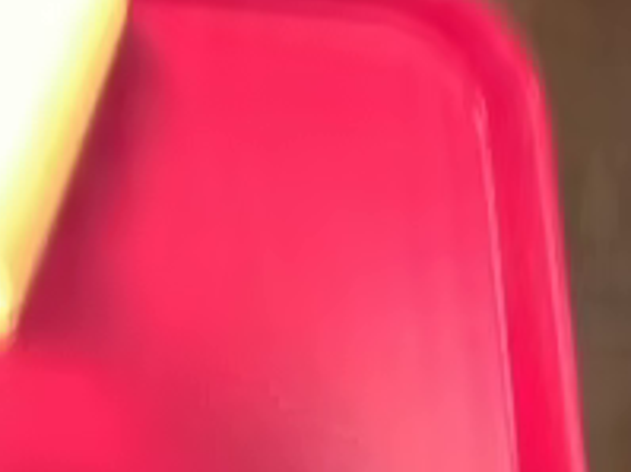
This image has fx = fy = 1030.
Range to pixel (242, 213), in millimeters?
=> I'd estimate 287 millimeters.
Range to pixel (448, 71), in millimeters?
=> I'd estimate 336 millimeters.
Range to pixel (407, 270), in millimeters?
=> I'd estimate 314 millimeters.
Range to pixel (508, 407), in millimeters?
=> I'd estimate 327 millimeters.
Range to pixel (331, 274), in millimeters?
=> I'd estimate 300 millimeters.
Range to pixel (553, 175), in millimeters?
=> I'd estimate 335 millimeters.
